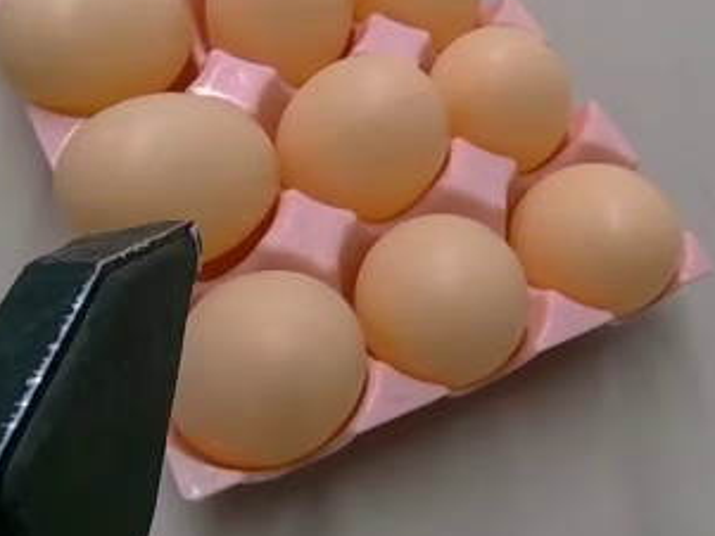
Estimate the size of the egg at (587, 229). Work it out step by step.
Physical size ≈ 4.1 cm
Endpoints: (518, 203), (677, 265)
Size in the image = sqrt((677 - 518)^2 + (265 - 203)^2) = 171 px
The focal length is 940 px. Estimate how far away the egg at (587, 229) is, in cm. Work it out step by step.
Distance from the camera = focal length * physical size / size in the image = 940 * 4.1 / 171 = 22.5 cm
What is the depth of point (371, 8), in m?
0.265
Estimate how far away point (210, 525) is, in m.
0.198
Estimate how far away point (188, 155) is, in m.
0.204
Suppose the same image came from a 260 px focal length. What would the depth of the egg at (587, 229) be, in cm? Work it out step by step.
Distance from the camera = focal length * physical size / size in the image = 260 * 4.1 / 171 = 6.2 cm
